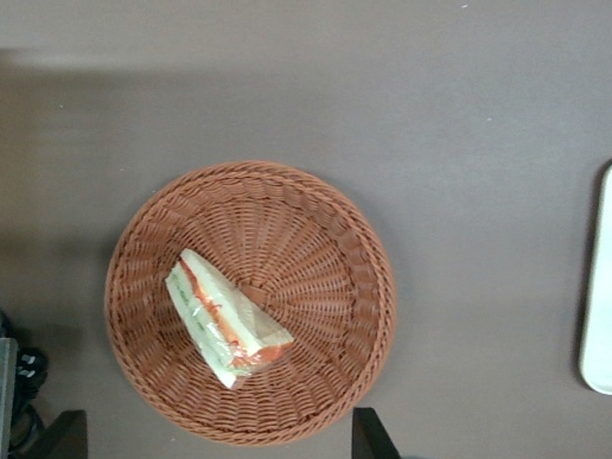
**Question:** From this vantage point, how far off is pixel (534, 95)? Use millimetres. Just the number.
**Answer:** 498

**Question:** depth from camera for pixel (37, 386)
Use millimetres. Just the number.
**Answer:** 493

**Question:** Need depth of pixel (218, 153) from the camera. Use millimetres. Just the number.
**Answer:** 500

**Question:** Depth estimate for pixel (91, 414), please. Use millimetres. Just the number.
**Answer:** 526

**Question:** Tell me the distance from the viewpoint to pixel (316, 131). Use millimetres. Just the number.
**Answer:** 499

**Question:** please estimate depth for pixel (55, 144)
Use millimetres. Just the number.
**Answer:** 496

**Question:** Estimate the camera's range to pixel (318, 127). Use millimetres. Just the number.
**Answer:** 499

